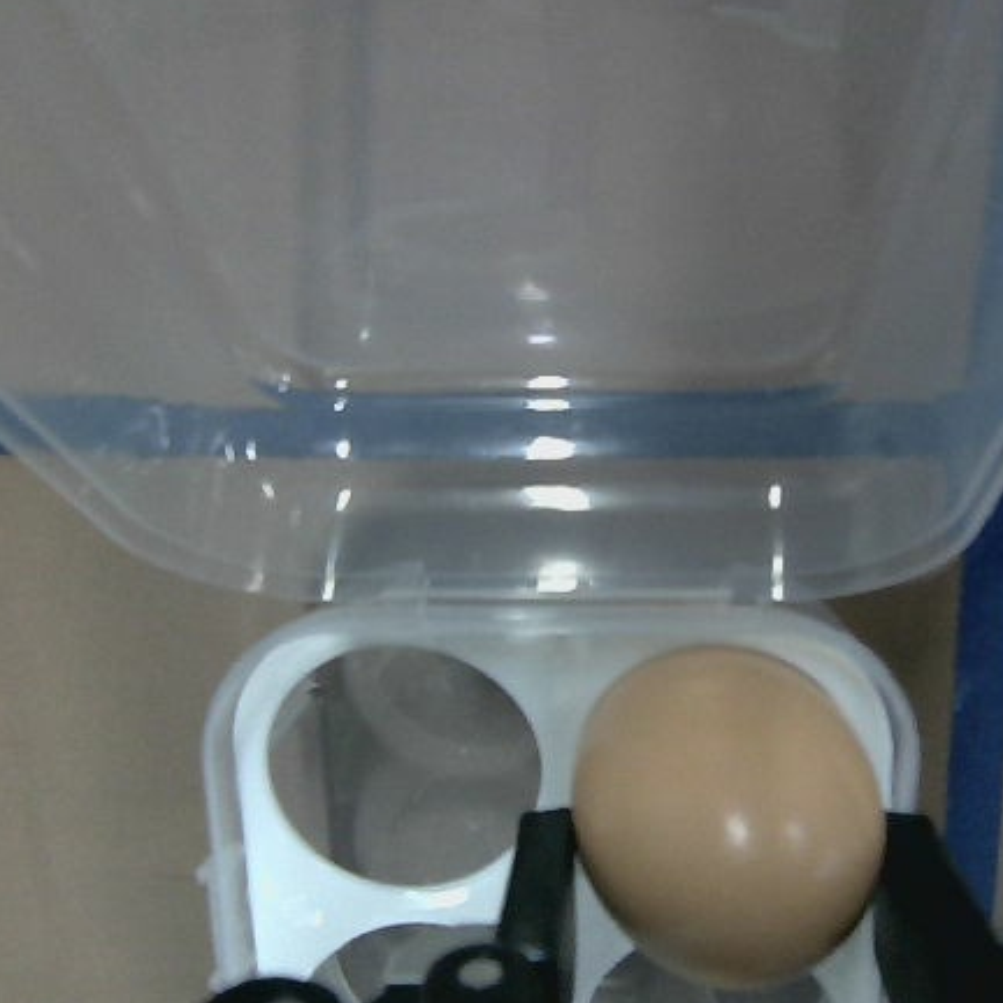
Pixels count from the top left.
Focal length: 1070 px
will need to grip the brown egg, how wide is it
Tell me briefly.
roughly 3.8 cm
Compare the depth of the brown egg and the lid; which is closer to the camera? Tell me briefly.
Going with the brown egg.
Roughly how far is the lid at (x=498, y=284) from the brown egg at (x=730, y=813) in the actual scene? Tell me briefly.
9.2 cm
